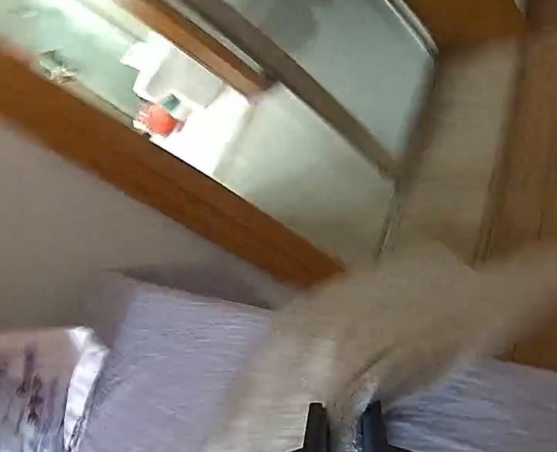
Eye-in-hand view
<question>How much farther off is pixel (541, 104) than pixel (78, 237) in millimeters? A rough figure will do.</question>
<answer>448 millimeters</answer>
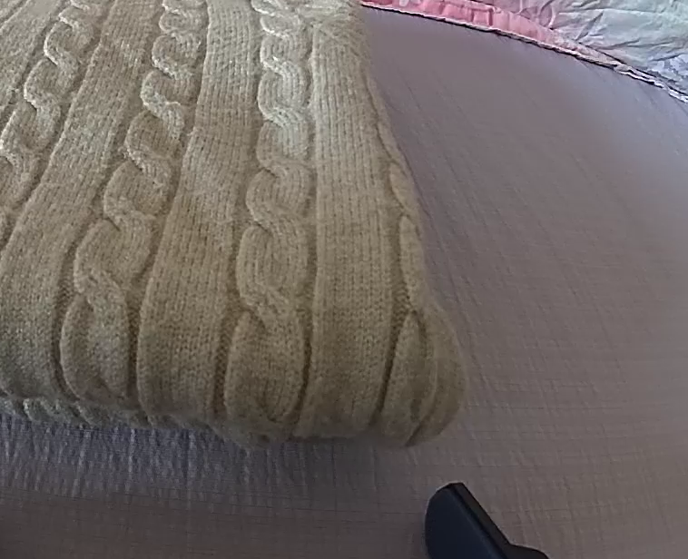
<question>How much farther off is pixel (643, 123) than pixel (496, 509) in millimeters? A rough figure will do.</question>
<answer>172 millimeters</answer>
